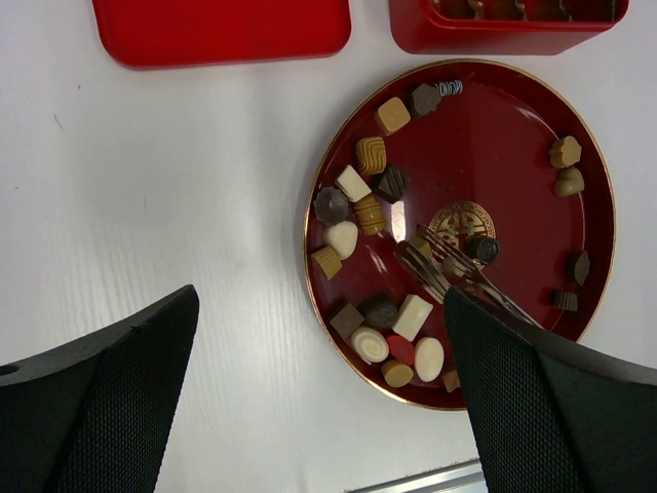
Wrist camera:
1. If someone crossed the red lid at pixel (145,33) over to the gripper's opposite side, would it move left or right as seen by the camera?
Right.
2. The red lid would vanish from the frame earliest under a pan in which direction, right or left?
Right.
